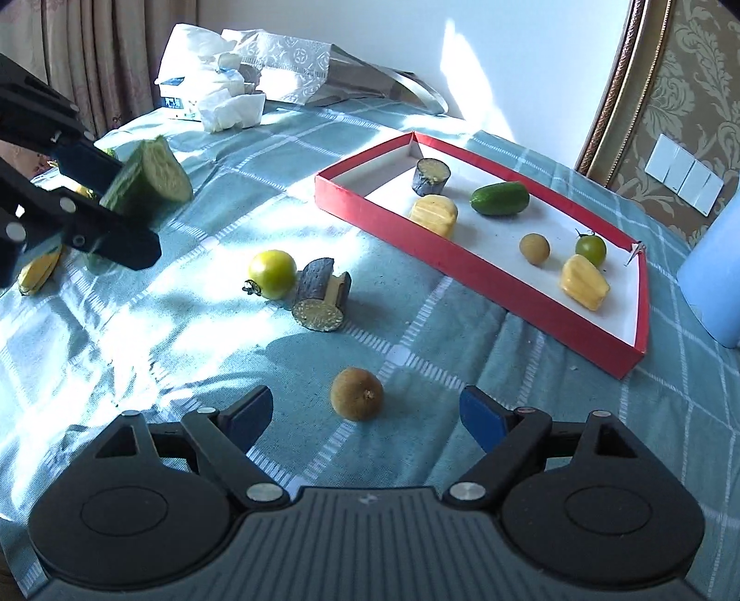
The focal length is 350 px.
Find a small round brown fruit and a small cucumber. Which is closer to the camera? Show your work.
Small round brown fruit: pixel (355, 395), depth ≈ 17.6 cm
Small cucumber: pixel (502, 199), depth ≈ 31.8 cm
Comparison: 17.6 < 31.8
Answer: small round brown fruit
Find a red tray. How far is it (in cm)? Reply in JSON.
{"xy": [373, 172], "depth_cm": 36.0}
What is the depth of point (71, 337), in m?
0.193
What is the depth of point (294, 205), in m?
0.313
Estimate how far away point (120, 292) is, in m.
0.226
